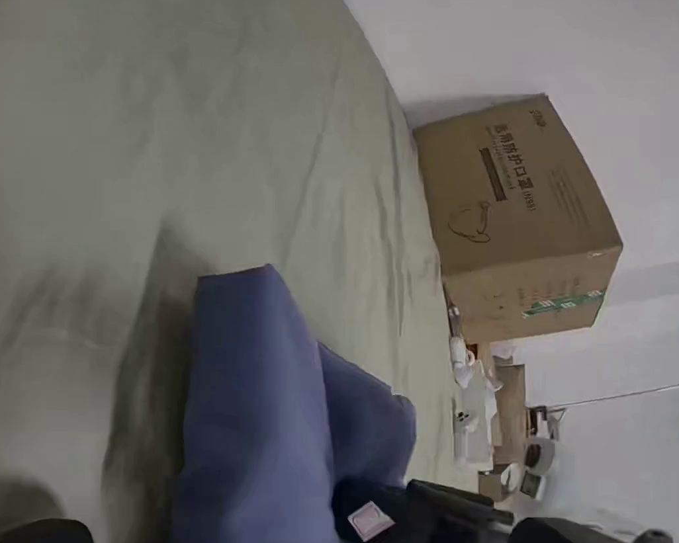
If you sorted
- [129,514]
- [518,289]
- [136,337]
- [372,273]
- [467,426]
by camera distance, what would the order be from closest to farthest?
[129,514] → [136,337] → [372,273] → [467,426] → [518,289]

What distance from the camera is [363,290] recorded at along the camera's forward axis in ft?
1.108

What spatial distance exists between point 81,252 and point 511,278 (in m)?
0.991

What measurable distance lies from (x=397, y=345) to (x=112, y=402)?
0.333 meters

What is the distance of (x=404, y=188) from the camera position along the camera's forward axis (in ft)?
2.226

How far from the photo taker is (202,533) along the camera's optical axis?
8.8 centimetres

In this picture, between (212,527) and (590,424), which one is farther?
(590,424)

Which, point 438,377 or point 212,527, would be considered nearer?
point 212,527

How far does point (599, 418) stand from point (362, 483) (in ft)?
8.464

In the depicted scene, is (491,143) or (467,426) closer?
(467,426)

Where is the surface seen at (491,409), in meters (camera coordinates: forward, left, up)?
(0.958, -0.436, -0.369)

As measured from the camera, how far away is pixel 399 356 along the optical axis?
0.397 metres

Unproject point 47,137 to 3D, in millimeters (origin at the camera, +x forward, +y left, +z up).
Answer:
(98, 95, 51)

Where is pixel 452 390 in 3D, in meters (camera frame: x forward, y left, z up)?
(0.771, -0.250, -0.250)

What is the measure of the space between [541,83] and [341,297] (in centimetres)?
119.6

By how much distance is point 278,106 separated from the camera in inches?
10.69

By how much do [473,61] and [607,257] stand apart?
0.673m

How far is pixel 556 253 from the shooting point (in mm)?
847

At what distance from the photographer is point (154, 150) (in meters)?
0.145

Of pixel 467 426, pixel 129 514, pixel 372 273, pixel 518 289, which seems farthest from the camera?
pixel 518 289

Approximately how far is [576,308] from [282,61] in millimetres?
1123

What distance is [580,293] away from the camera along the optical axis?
97.1 cm

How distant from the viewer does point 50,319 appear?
8.7cm
